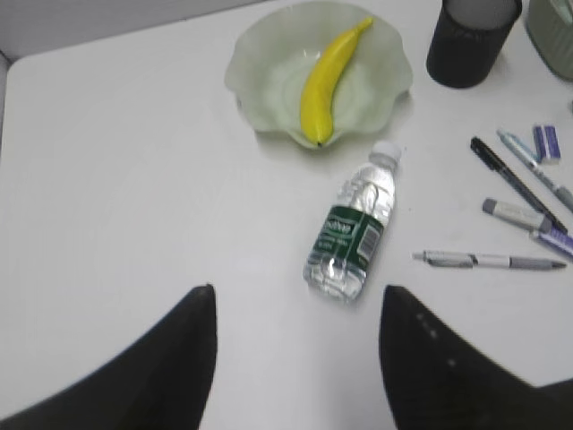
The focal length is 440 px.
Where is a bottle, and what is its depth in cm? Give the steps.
Location: (343, 251)
Opposite edges: (332, 207), (383, 229)
Size in the image = sqrt((383 - 332)^2 + (229 - 207)^2) = 56 px
True size ≈ 5.8 cm
Depth = focal length * true size / size in the image = 440 * 5.8 / 56 = 45.6 cm
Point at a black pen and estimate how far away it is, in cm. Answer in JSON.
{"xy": [478, 147], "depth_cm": 51.3}
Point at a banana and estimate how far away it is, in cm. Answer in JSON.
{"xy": [317, 125], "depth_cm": 49.1}
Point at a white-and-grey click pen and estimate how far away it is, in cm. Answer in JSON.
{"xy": [439, 259], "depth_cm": 46.6}
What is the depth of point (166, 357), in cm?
8.2
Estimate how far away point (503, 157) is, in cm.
51.0
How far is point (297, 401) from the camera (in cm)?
42.2
